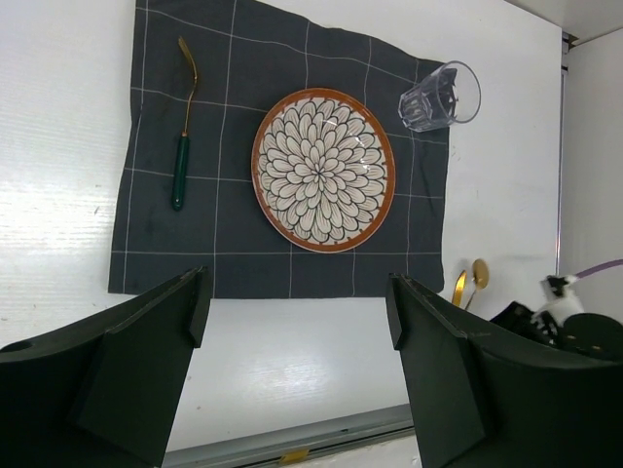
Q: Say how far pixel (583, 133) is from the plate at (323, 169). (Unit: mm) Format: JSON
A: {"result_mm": 639}
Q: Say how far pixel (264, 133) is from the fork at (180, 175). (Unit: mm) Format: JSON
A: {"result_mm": 108}
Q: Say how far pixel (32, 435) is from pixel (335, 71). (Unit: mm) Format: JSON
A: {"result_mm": 521}
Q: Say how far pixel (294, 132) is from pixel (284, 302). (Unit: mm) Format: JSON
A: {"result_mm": 220}
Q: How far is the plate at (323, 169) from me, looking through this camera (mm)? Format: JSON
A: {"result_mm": 512}
